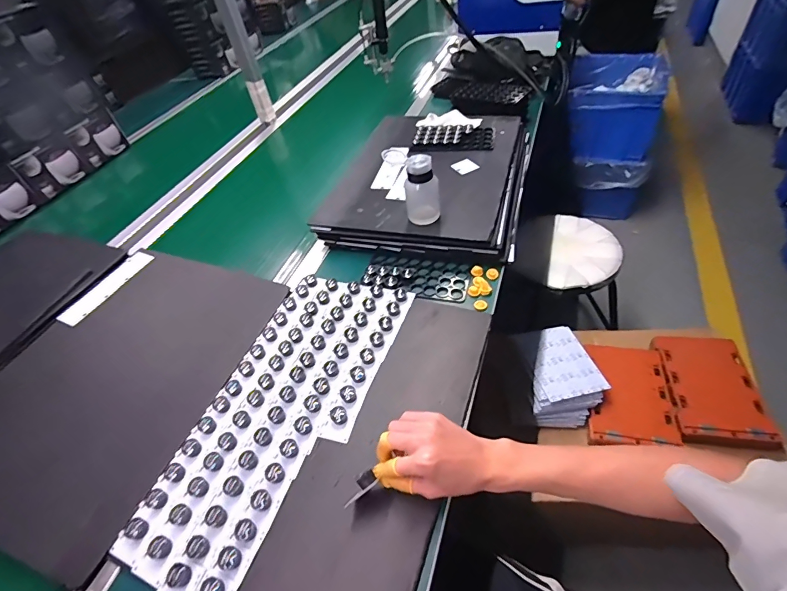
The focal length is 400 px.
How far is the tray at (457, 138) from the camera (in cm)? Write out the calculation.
Endpoints: (413, 138), (493, 138)
True size: about 19.5 cm
Size in pixels = 493 - 413 = 80 px
Distance from the camera = focal length * true size / size in pixels = 400 * 19.5 / 80 = 97.5 cm
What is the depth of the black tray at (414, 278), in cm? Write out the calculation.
Endpoints: (369, 263), (471, 278)
True size: about 19.0 cm
Size in pixels = sqrt((471 - 369)^2 + (278 - 263)^2) = 103 px
Distance from the camera = focal length * true size / size in pixels = 400 * 19.0 / 103 = 73.8 cm
